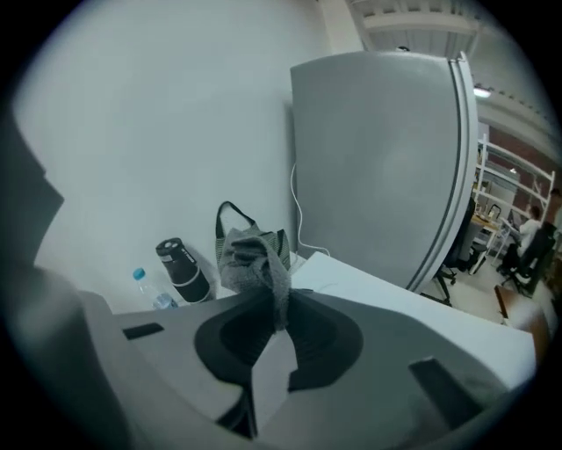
- camera depth of the surface at (288, 193): 614 millimetres
- the surface at (313, 279) vs the surface at (354, 210) nearer camera: The surface at (313, 279)
- the surface at (173, 246) distance from viewpoint: 263 millimetres
- camera-to-surface at (250, 204) distance: 496 millimetres
- depth of the surface at (204, 233): 398 millimetres
- viewer distance to the surface at (208, 211): 393 millimetres
- real distance the surface at (208, 211) to the surface at (313, 279): 375 millimetres
